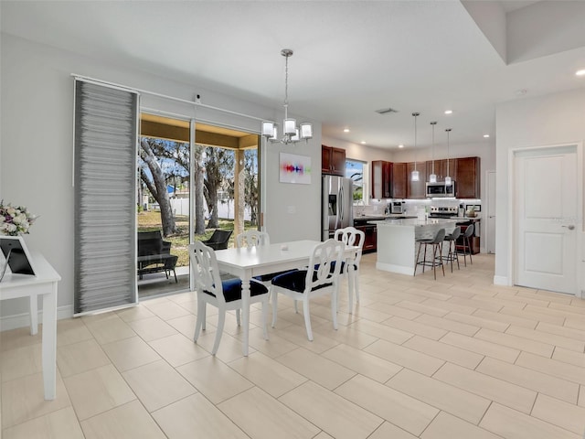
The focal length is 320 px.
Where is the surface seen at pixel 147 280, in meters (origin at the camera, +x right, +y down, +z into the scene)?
(-1.89, 0.79, 4.19)

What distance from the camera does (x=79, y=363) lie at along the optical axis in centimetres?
244

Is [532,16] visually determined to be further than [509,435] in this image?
Yes

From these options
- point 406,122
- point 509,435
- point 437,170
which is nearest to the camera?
point 509,435

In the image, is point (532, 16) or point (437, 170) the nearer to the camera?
point (532, 16)

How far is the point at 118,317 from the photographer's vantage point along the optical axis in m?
3.41

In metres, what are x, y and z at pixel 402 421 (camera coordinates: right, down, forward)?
(0.62, 1.13, 1.80)

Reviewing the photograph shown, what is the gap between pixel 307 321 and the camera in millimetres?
2848

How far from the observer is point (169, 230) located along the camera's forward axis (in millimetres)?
4191

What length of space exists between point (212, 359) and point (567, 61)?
4600 millimetres

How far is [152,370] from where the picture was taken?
92.1 inches

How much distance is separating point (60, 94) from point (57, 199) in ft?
3.53

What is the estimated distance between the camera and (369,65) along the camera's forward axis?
11.6 feet

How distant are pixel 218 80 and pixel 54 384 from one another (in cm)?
350

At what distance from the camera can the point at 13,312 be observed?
3072 millimetres

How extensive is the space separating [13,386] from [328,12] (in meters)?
3.52

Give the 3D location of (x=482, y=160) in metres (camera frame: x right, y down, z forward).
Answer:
(4.70, -1.46, 7.97)

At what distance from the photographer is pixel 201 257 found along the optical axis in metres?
2.63

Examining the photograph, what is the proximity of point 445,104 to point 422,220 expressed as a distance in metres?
2.28

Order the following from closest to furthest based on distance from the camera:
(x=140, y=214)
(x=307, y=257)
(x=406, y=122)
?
(x=307, y=257) < (x=140, y=214) < (x=406, y=122)

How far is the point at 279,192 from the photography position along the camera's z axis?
5.33 meters

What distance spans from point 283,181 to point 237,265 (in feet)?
9.91

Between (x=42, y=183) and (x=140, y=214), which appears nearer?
(x=42, y=183)
